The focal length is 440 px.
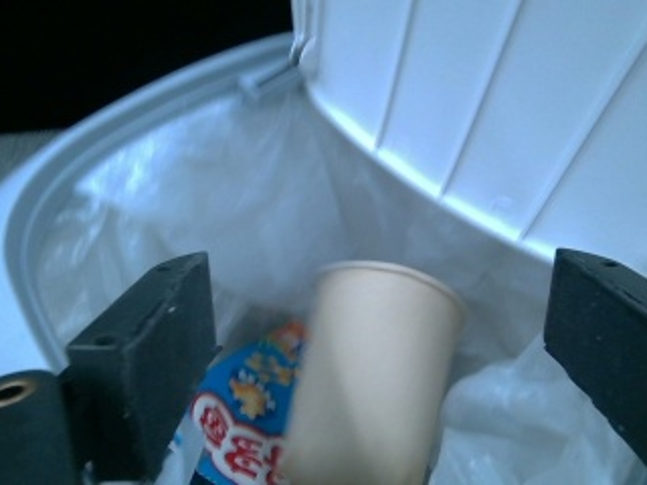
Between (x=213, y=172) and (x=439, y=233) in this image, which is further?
(x=439, y=233)

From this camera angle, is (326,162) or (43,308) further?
(326,162)

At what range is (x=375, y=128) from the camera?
0.17 meters

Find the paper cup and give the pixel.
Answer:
[371,372]

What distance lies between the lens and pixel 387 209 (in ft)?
0.74

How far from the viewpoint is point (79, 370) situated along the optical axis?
64 mm

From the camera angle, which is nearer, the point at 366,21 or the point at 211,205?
the point at 366,21

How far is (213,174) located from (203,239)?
0.093 feet

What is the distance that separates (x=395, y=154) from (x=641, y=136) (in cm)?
8.4

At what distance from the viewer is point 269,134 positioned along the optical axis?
0.19 m

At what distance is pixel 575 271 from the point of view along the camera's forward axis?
0.277 feet

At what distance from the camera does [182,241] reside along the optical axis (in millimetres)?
174

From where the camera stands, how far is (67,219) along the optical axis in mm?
135

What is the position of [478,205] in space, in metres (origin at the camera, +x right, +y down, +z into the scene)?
(0.056, -0.014, 0.157)

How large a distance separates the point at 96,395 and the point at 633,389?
8.4 cm

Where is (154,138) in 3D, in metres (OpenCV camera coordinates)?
(-0.058, -0.036, 0.155)

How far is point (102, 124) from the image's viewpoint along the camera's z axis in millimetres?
143

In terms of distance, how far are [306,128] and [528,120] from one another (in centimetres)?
9.6
